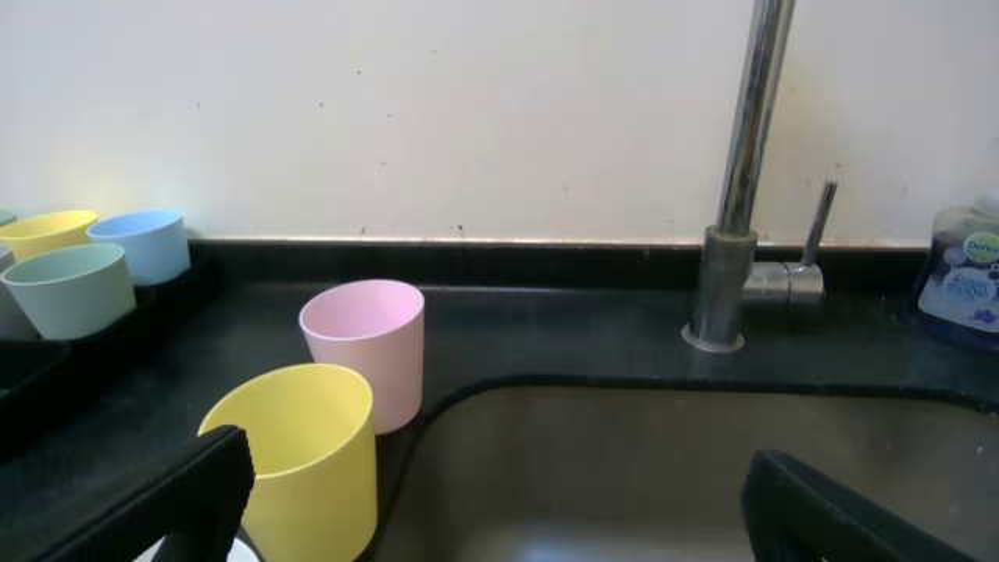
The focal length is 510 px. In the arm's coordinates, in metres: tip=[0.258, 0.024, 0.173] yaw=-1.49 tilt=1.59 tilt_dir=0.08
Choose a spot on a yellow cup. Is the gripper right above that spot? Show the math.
Yellow cup: at (292, 453)
Spot straight below the gripper: below the image
Offset right in the image ~ -0.119 m
Offset up in the image ~ 0.127 m
Image right, in the arm's axes = (cos(yaw), sin(yaw)) = (cos(-1.49), sin(-1.49)) = (0.081, -0.997)
Image up, in the arm's axes = (-sin(yaw), cos(yaw)) = (0.997, 0.081)
Move = offset right * image right + offset up * image up = -0.119 * (0.081, -0.997) + 0.127 * (0.997, 0.081) = (0.117, 0.129) m
New position = tip + move = (0.258, 0.024) + (0.117, 0.129) = (0.375, 0.153) m
Length of the move = sqrt(0.117**2 + 0.129**2) = 0.174 m
Lined up (within 0.02 m)? 0.174 >= 0.02, so no
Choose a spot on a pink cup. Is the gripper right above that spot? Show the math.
Pink cup: at (364, 350)
Spot straight below the gripper: below the image
Offset right in the image ~ -0.085 m
Offset up in the image ~ 0.173 m
Image right, in the arm's axes = (cos(yaw), sin(yaw)) = (cos(-1.49), sin(-1.49)) = (0.081, -0.997)
Image up, in the arm's axes = (-sin(yaw), cos(yaw)) = (0.997, 0.081)
Move = offset right * image right + offset up * image up = -0.085 * (0.081, -0.997) + 0.173 * (0.997, 0.081) = (0.166, 0.099) m
New position = tip + move = (0.258, 0.024) + (0.166, 0.099) = (0.424, 0.123) m
Length of the move = sqrt(0.166**2 + 0.099**2) = 0.193 m
Lined up (within 0.02 m)? 0.193 >= 0.02, so no
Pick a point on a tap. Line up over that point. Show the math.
Tap: at (745, 186)
Spot straight below the gripper: below the image
Offset right in the image ~ 0.166 m
Offset up in the image ~ 0.279 m
Image right, in the arm's axes = (cos(yaw), sin(yaw)) = (cos(-1.49), sin(-1.49)) = (0.081, -0.997)
Image up, in the arm's axes = (-sin(yaw), cos(yaw)) = (0.997, 0.081)
Move = offset right * image right + offset up * image up = 0.166 * (0.081, -0.997) + 0.279 * (0.997, 0.081) = (0.292, -0.143) m
New position = tip + move = (0.258, 0.024) + (0.292, -0.143) = (0.550, -0.119) m
Length of the move = sqrt(0.292**2 + (-0.143)**2) = 0.325 m
Already lined up (within 0.02 m)? 0.325 >= 0.02, so no
